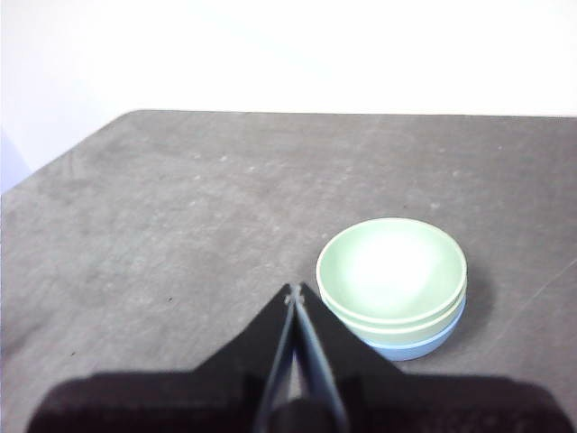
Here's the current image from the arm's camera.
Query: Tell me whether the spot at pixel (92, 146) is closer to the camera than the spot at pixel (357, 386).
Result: no
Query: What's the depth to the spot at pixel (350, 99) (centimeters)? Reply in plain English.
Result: 82.5 centimetres or so.
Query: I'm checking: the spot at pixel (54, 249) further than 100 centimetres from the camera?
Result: no
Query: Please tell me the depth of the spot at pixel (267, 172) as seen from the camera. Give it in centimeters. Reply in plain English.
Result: Its depth is about 71.6 centimetres.
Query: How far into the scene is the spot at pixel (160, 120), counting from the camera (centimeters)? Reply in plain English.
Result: Looks like 100.4 centimetres.
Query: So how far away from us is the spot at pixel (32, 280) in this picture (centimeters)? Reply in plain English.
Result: 59.6 centimetres or so.
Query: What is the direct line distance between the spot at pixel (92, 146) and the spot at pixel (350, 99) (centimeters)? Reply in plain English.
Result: Straight line: 59.9 centimetres.
